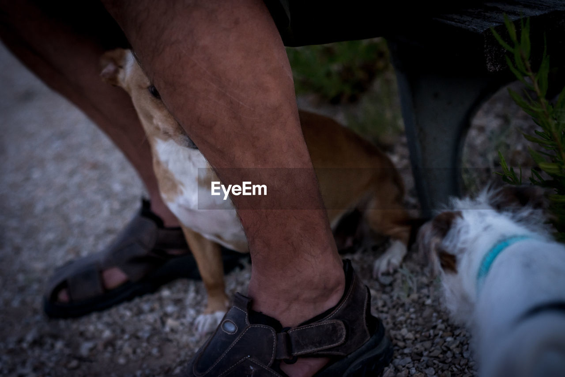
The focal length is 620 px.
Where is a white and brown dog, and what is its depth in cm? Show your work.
Pixel: (225, 223)
Endpoints: (103, 78), (411, 226)
Size in the image = √((411 − 103)² + (226 − 78)²) = 342 px
Physical size ≈ 41.5 cm
Distance = focal length × physical size / size in the image = 620 × 41.5 / 342 = 75.2 cm
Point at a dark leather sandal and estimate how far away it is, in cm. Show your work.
Pixel: (133, 261)
Endpoints: (43, 300), (238, 253)
Size in the image = √((238 − 43)² + (300 − 253)²) = 201 px
Physical size ≈ 27.8 cm
Distance = focal length × physical size / size in the image = 620 × 27.8 / 201 = 85.8 cm
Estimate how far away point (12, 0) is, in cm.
75.3
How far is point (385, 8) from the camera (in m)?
0.607
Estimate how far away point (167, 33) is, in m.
0.519
